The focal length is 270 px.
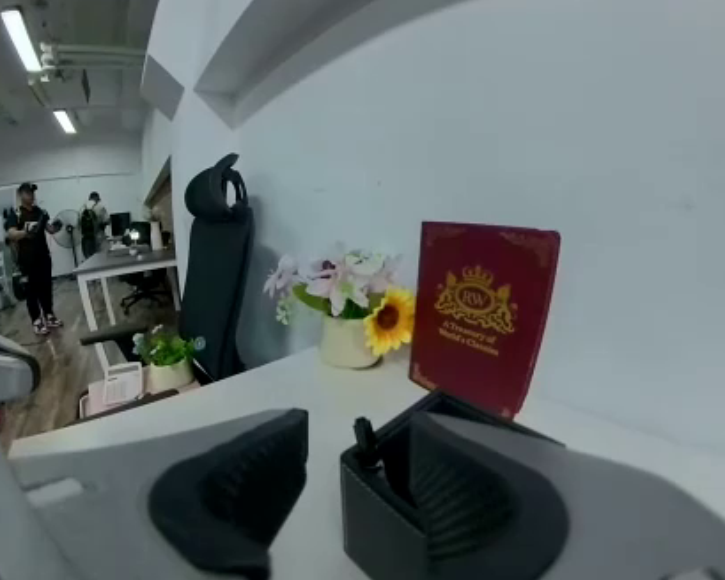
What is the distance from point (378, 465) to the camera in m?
0.118

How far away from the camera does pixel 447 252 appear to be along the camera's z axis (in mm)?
299

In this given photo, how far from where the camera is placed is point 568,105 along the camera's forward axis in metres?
0.229

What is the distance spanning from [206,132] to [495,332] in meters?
1.126

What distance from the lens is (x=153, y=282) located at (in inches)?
103.65

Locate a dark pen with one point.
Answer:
(366,442)

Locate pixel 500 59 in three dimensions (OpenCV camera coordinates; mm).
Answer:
(185, -304, 264)

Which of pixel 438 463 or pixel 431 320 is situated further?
pixel 431 320

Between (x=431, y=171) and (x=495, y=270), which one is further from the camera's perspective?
(x=431, y=171)

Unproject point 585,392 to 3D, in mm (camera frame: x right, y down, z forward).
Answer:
(286, 134, 276)

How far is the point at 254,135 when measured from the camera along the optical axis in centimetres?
75.6

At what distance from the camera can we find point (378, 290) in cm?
36.3

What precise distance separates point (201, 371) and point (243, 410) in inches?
21.53

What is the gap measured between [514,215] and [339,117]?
39.7 centimetres

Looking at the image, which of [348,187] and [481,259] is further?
[348,187]

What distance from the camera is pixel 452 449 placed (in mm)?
83

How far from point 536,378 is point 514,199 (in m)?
0.241

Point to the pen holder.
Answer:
(392, 538)

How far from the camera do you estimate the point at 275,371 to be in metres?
0.392
